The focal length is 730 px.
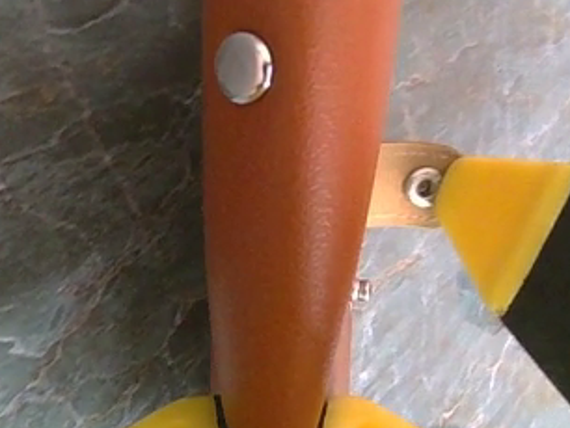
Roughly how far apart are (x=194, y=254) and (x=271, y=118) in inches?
2.86

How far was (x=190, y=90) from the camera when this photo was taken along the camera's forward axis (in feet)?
0.409

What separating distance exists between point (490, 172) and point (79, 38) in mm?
97

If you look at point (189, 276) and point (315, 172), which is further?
point (189, 276)

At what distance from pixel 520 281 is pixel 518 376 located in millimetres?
214

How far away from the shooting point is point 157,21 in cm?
11.5

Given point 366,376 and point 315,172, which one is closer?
point 315,172

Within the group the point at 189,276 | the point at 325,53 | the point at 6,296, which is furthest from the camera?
the point at 189,276

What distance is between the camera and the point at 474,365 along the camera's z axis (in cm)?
28.9

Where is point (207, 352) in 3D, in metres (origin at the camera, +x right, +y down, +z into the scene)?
(-0.016, 0.028, 0.150)

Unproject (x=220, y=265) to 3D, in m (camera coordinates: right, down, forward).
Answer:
(-0.007, 0.005, 0.079)

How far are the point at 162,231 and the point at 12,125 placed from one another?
0.038 meters

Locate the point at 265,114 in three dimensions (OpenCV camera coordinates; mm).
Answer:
(-2, -10, 70)

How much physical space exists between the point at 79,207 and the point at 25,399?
3.2cm

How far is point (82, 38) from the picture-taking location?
0.105 meters

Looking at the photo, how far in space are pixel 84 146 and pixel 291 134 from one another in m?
0.052

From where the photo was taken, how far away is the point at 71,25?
0.102m

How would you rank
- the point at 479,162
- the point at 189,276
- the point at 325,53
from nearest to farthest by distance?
the point at 325,53 < the point at 189,276 < the point at 479,162

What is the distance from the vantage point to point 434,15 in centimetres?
18.6

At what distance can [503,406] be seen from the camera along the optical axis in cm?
34.0

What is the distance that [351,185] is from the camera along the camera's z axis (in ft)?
0.245

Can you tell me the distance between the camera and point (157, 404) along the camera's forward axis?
14.3 cm

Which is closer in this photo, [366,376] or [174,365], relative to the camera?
[174,365]
